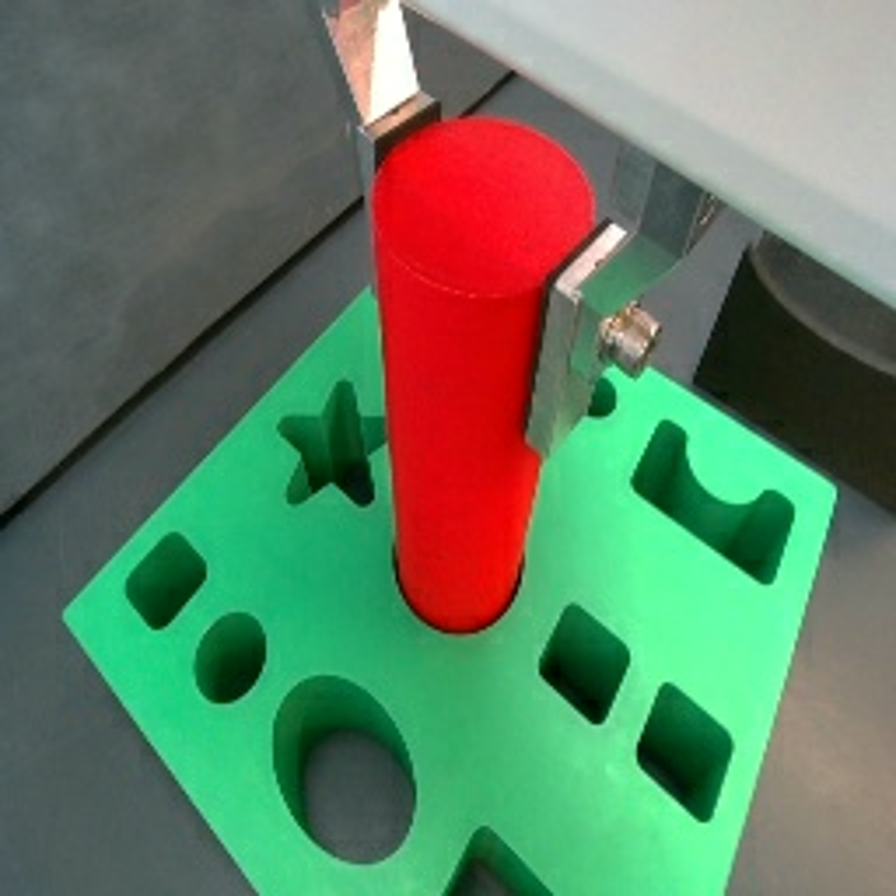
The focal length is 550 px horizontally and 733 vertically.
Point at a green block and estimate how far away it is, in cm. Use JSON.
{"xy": [610, 733], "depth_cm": 19.0}
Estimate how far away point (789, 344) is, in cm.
28.2
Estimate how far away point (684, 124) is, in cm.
6.8
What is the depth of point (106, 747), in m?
0.24
